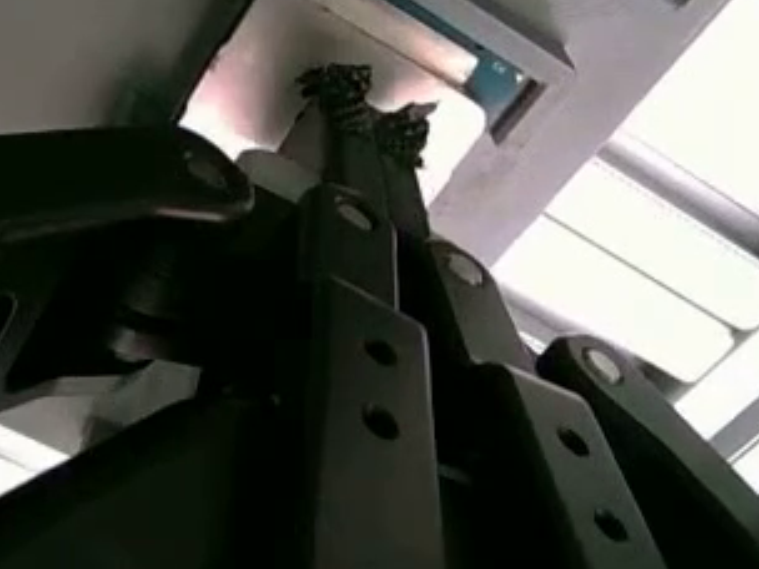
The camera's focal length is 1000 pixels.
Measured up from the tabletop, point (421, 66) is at 17 mm.
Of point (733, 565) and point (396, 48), point (396, 48) is lower.
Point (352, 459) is 108 mm above the tabletop.
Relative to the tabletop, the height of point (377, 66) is 17 mm.
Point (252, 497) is 108 mm above the tabletop.
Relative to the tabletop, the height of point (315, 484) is 112 mm.
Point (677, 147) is 0 mm above the tabletop.
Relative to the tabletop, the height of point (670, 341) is 0 mm.
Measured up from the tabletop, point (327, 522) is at 116 mm.
